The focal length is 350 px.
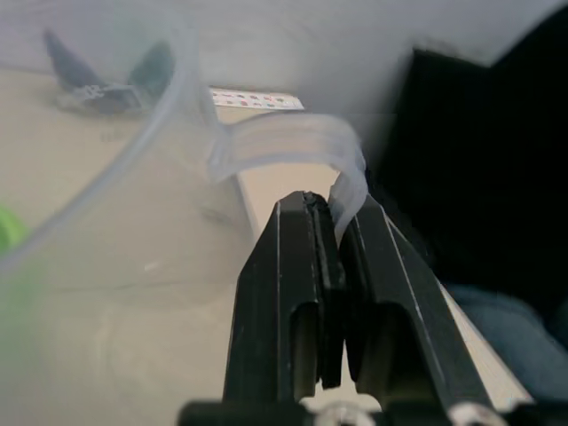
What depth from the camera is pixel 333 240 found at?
6.7 centimetres

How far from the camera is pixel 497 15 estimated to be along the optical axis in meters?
0.791

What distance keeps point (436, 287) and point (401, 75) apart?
0.845 m

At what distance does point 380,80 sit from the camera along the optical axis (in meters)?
0.787

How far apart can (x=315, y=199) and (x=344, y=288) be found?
0.88 inches

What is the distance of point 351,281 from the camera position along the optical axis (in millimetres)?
62

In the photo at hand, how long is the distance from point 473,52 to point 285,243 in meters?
0.972

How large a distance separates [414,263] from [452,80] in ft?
2.961

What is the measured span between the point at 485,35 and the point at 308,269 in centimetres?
98.4

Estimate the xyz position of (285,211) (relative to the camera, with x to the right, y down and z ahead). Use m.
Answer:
(0.000, 0.000, 0.071)

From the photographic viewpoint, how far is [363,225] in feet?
0.217

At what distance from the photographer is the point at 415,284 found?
6.0cm

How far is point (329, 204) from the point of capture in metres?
0.074

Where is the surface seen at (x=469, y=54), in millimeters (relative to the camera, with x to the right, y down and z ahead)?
(449, -377, 829)

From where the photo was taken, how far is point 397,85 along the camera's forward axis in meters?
0.810

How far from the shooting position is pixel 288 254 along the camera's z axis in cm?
6.3

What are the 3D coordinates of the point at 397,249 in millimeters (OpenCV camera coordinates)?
(21, 7, 63)
